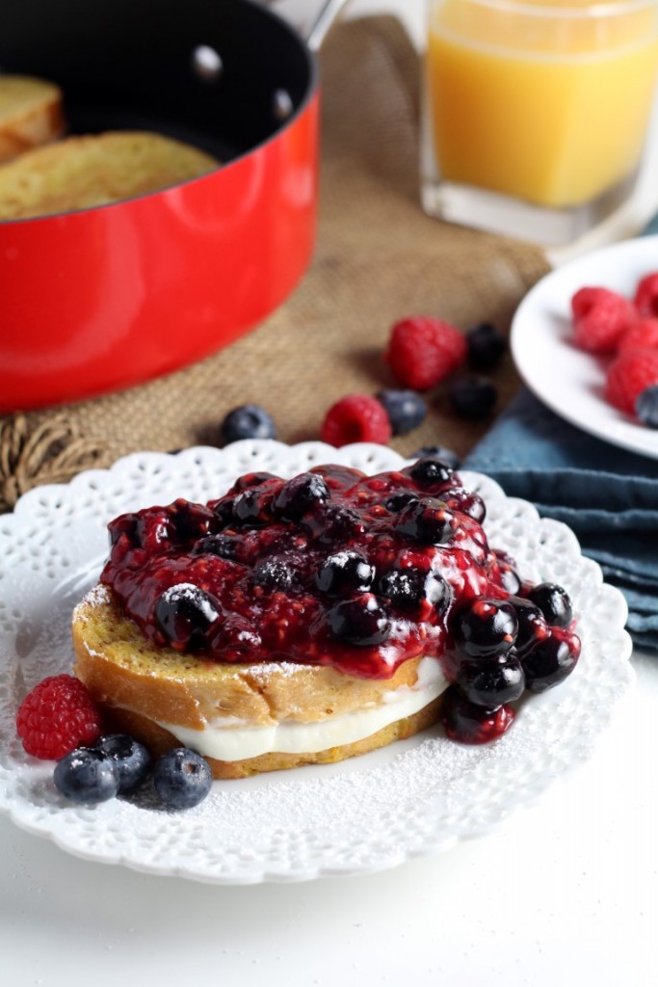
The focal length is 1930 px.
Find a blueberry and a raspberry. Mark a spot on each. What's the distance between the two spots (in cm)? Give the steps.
Blueberry: at (186, 615), depth ≈ 46.7 cm
Raspberry: at (57, 717), depth ≈ 46.7 cm
Difference in the image plane ≈ 4.0 cm
Depth difference = 46.7 - 46.7 = 0.0 cm
Total distance = √(difference in the image plane² + depth difference²) = √(4.0² + 0.0²) = 4.0 cm
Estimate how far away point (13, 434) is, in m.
0.607
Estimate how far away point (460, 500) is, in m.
0.506
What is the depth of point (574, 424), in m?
0.607
